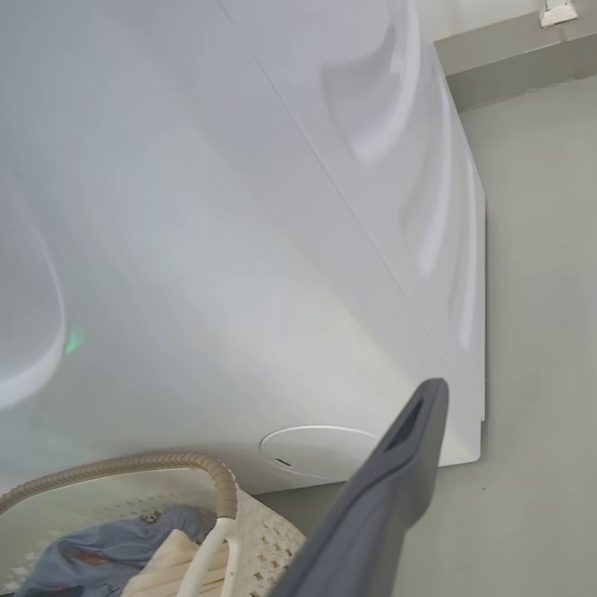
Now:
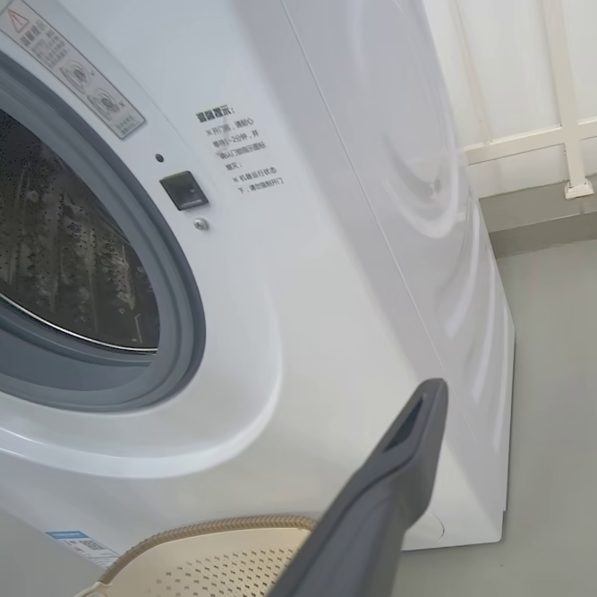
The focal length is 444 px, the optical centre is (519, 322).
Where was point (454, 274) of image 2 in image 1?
[368, 74]
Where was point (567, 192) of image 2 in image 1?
[544, 18]
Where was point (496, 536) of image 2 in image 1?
[473, 455]
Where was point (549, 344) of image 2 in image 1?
[529, 210]
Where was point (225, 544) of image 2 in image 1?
[108, 495]
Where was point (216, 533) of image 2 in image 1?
[90, 483]
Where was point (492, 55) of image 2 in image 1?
out of view
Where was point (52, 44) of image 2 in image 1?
out of view
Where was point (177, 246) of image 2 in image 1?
out of view
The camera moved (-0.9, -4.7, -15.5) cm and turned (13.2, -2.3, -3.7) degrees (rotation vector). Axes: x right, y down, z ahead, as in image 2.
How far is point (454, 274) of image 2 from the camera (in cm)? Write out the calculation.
Match in image 1: (368, 74)
Lens distortion: small
Without the rotation = (368, 74) rotated by (-13.2, 2.3, 3.7) degrees = (412, 189)
Disparity in y = 189 - 274 = -85 px
Pixels from centre = 189 - 322 = -133 px
Depth = (focal length * move down - pixels from centre * move ahead) / disparity = (444 * (-4.7) - (-133) * (-15.5)) / (-85) = (-2086.8 - 2061.5) / (-85) = -4148.3 / (-85) = 48.8 cm
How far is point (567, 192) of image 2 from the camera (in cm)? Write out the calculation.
Match in image 1: (544, 18)
Lens distortion: too large to triangulate
Depth by eye: about 107.0 cm
